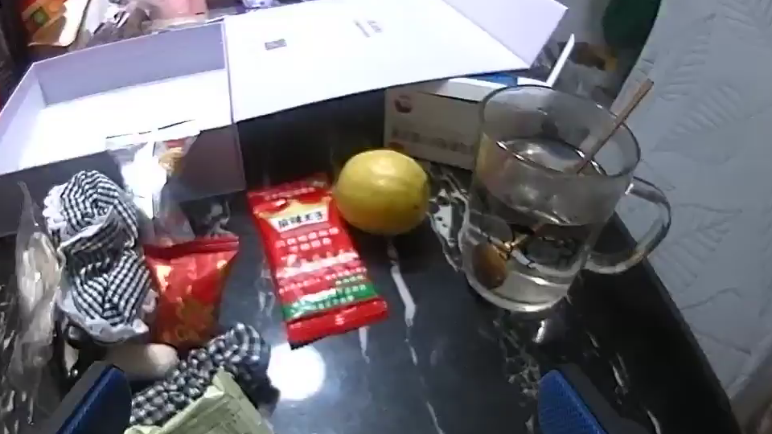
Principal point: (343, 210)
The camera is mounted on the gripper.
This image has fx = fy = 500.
Question: What is the position of the lemon expressed in the camera frame? Axes: x right, y down, z forward. Answer in inches.
Answer: (1.1, -0.7, 11.6)

